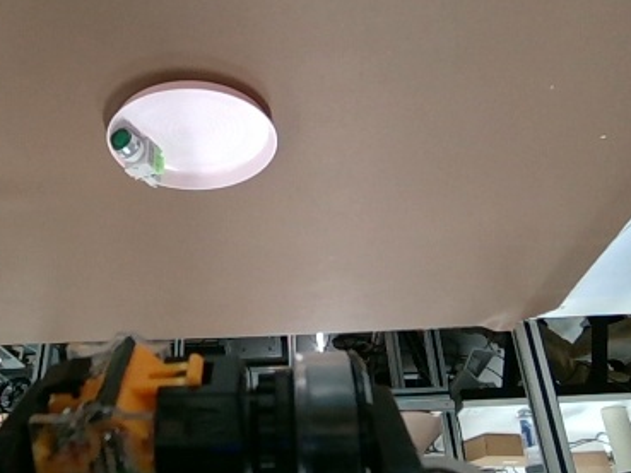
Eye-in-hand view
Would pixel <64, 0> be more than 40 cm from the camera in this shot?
yep
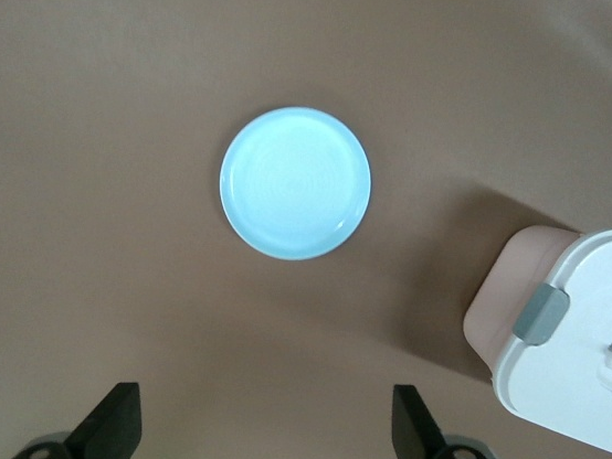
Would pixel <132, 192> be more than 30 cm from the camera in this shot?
yep
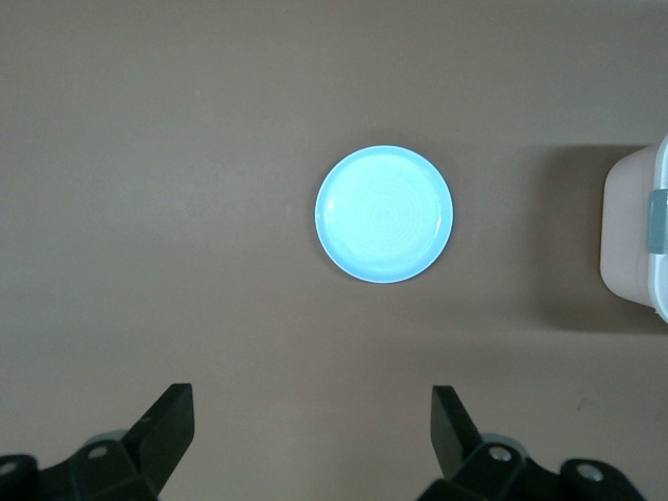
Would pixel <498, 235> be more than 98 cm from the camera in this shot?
nope
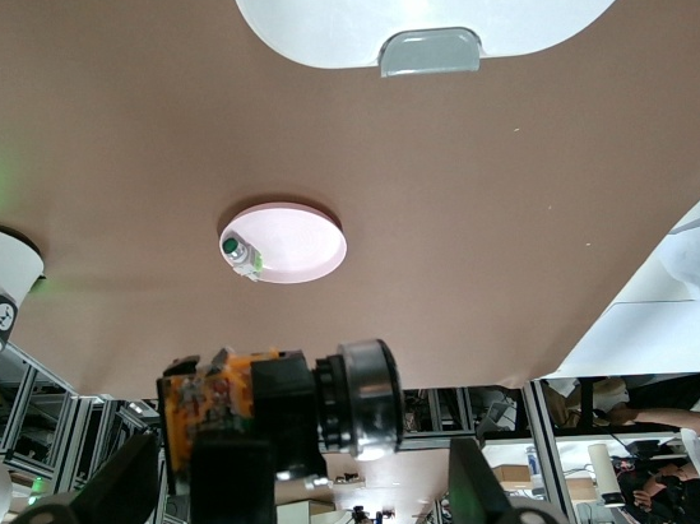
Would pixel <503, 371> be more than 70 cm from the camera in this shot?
yep
